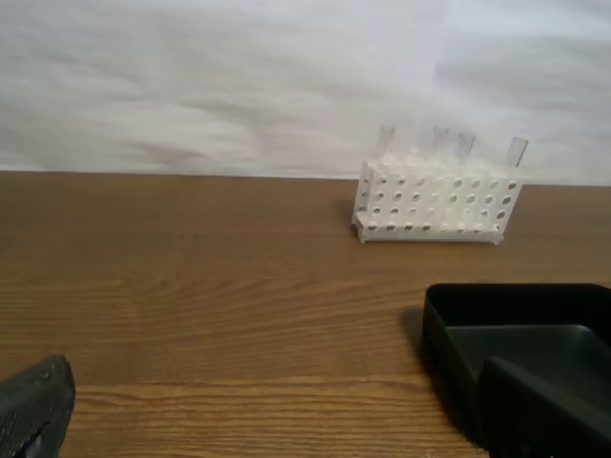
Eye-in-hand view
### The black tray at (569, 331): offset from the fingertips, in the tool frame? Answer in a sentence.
Move the gripper 0.26 m right, 0.17 m down and 0.24 m forward.

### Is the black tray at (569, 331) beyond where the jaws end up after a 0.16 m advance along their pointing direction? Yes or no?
yes

